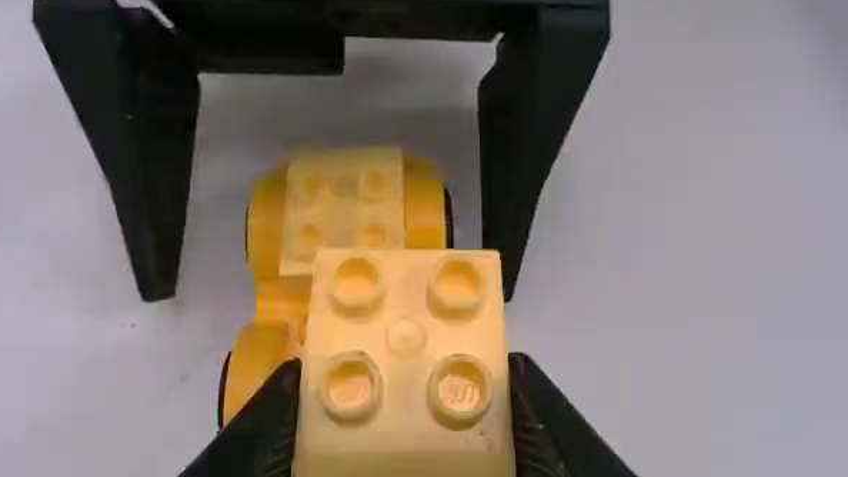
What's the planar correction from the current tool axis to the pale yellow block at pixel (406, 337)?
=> left: 0.000 meters / up: 0.013 meters
